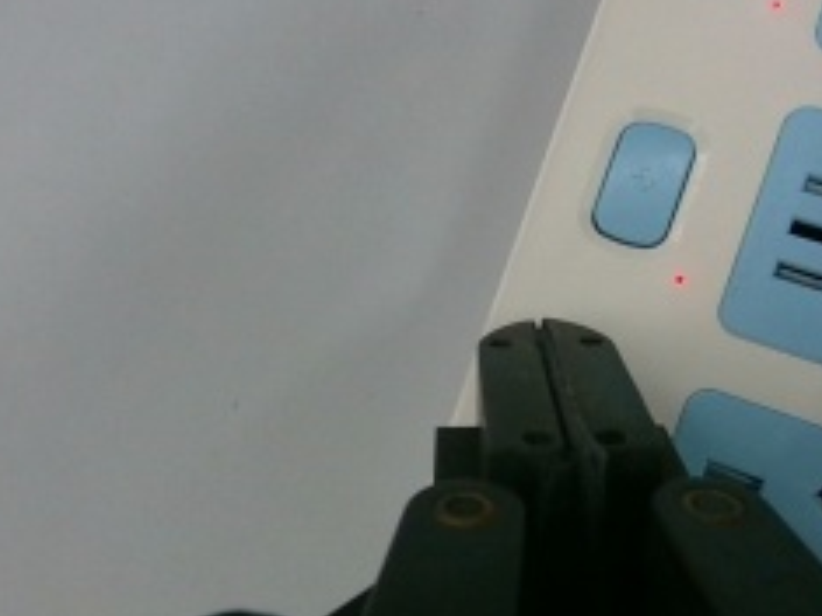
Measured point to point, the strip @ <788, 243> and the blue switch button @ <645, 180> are 0.02 m apart.
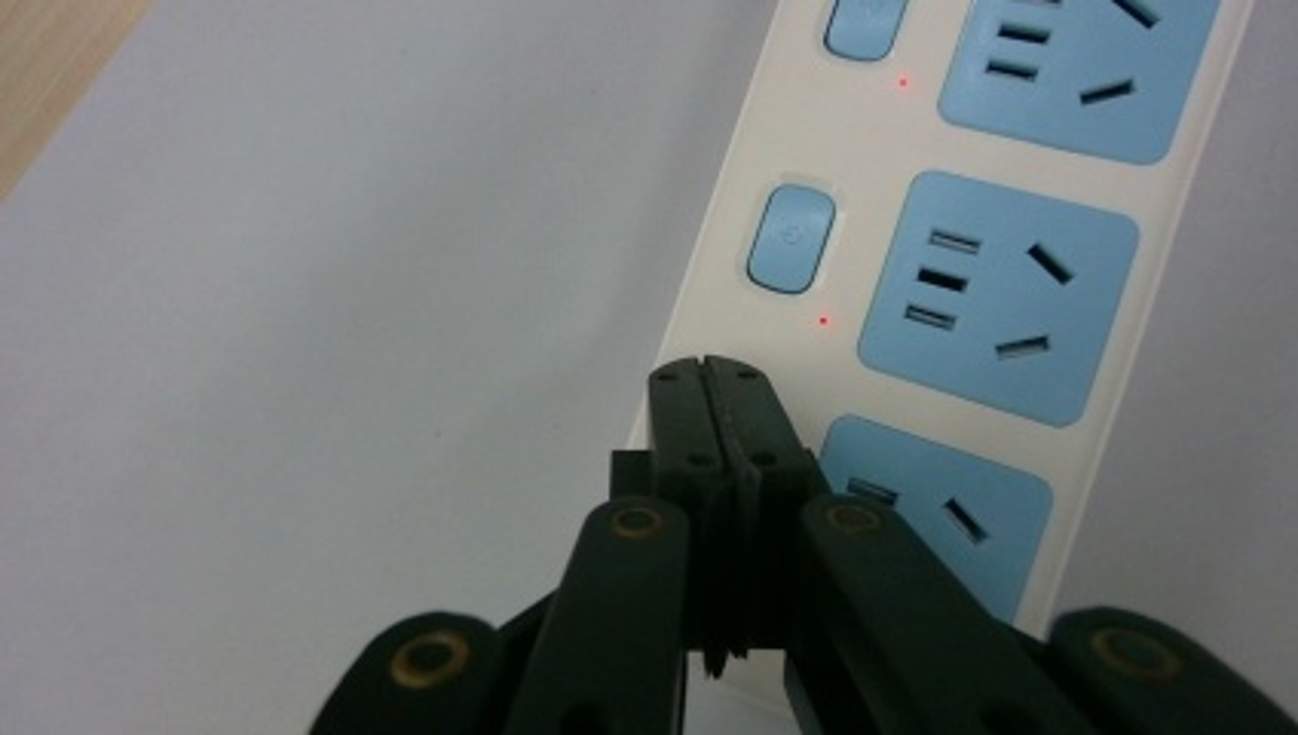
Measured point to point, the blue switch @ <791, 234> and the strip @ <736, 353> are 0.02 m apart.
